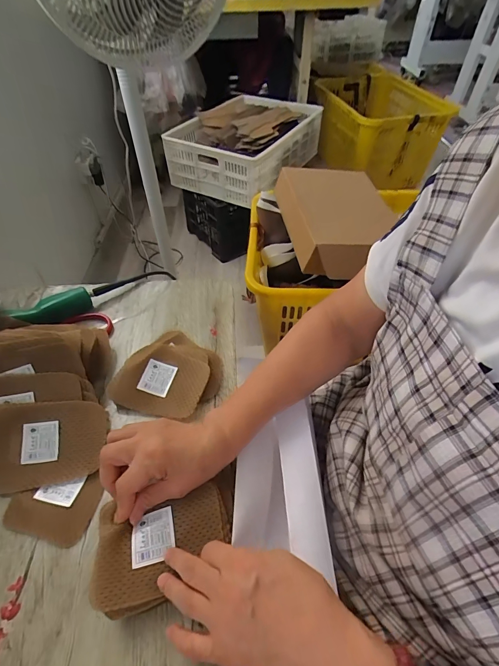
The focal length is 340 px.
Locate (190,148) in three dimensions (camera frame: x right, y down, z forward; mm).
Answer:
(-233, -726, 1356)

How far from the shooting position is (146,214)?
6.054ft

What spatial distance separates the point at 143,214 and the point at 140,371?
1590 mm

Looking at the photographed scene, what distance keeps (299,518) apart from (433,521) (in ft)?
0.457

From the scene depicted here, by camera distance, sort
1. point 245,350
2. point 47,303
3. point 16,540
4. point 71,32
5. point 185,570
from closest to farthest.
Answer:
point 185,570, point 16,540, point 47,303, point 71,32, point 245,350

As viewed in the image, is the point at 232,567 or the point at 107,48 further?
the point at 107,48

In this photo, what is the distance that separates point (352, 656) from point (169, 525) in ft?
0.616

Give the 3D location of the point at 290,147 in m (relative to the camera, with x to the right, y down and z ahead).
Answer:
(0.173, -0.784, 1.455)

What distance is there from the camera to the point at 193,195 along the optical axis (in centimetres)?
161.0

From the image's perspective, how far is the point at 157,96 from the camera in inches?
67.81

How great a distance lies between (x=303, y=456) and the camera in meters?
0.380

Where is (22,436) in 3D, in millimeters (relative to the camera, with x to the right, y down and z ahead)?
(-272, 124, 412)

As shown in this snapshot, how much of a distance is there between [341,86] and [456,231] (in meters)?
2.675

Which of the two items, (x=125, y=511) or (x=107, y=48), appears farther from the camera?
(x=107, y=48)

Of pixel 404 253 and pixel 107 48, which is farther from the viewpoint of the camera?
pixel 107 48

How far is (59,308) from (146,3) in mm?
604

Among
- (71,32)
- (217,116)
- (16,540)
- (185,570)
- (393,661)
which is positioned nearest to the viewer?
(393,661)

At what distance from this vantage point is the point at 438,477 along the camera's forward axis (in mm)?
221

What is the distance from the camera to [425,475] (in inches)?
9.04

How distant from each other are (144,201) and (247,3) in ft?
3.490

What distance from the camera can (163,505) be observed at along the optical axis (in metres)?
0.353

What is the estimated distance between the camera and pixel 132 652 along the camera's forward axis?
0.300m

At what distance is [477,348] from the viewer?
0.713 ft
